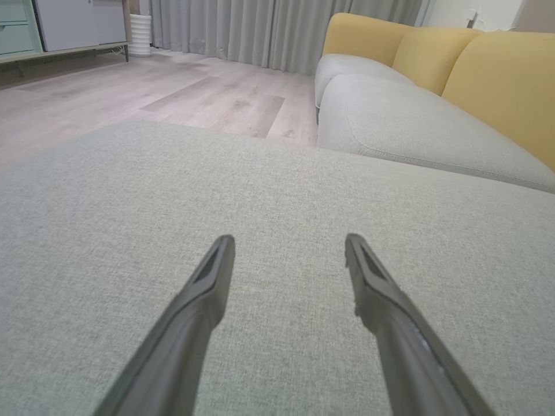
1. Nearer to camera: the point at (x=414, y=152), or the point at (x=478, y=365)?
point at (x=478, y=365)
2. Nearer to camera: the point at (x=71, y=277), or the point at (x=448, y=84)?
point at (x=71, y=277)
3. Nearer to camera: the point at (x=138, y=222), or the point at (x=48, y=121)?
point at (x=138, y=222)
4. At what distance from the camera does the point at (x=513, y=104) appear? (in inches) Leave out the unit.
36.3
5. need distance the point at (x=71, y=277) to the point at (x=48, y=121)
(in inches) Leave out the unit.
58.7
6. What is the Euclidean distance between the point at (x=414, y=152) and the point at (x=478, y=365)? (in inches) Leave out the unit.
20.8
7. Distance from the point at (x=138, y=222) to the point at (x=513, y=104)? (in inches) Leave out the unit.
47.4
